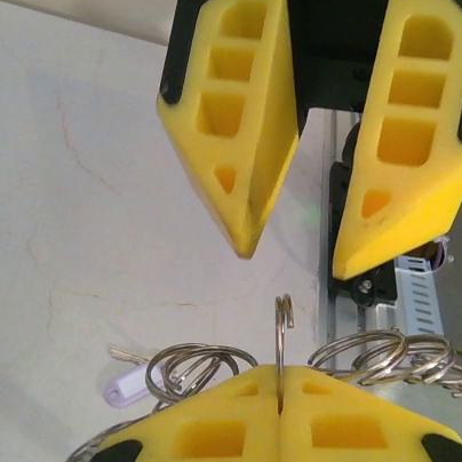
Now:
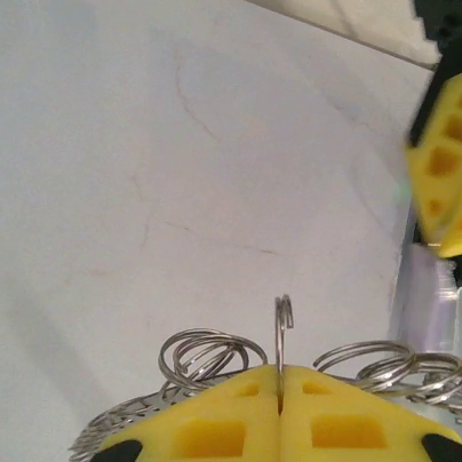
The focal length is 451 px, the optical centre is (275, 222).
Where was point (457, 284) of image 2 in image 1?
[375, 301]
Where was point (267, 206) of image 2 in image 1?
[178, 255]
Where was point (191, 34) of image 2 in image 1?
[73, 78]
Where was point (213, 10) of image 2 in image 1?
[93, 50]
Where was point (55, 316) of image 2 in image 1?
out of view
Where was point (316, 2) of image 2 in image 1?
hidden
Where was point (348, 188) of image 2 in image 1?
hidden
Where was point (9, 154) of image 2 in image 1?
out of view
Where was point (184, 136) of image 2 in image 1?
[79, 193]
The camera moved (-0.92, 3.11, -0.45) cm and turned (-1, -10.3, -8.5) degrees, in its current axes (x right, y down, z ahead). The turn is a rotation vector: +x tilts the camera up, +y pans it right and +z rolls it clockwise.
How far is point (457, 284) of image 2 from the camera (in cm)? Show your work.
In image 1: (375, 301)
Lens distortion: small
Corrected for the turn = (375, 301) rotated by (1, 10.3, 8.5) degrees = (451, 318)
Disparity in y = 318 - 284 = 34 px
Pixels from centre = 318 - 222 = 96 px
Depth = (focal length · move down - pixels from centre · move ahead) / disparity = (451 · 3.11 - 96 · (-0.45)) / 34 = (1402.61 - (-43.2)) / 34 = 1445.81 / 34 = 42.5 cm
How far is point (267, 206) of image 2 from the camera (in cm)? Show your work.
In image 1: (178, 255)
Lens distortion: small
Corrected for the turn = (178, 255) rotated by (1, 10.3, 8.5) degrees = (257, 238)
Disparity in y = 238 - 206 = 32 px
Pixels from centre = 238 - 222 = 16 px
Depth = (focal length · move down - pixels from centre · move ahead) / disparity = (451 · 3.11 - 16 · (-0.45)) / 32 = (1402.61 - (-7.2)) / 32 = 1409.81 / 32 = 44.1 cm
